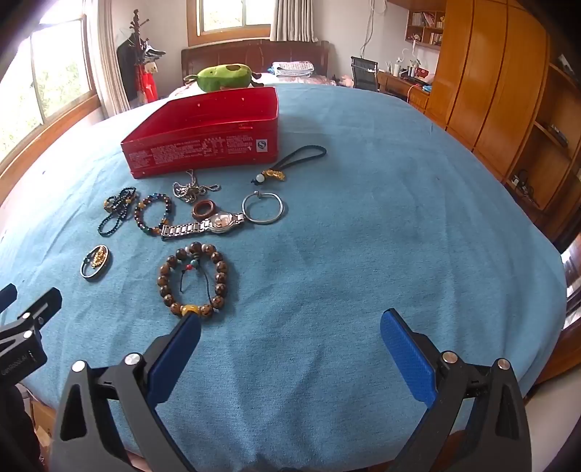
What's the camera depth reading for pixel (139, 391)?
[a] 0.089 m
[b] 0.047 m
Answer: b
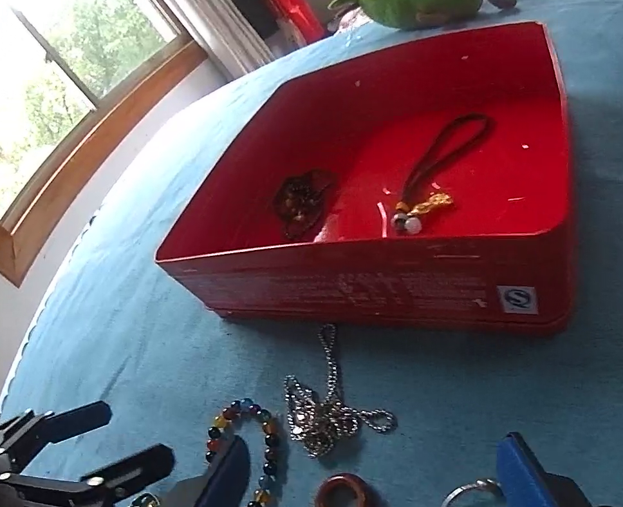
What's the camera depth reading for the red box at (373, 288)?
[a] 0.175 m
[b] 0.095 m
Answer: a
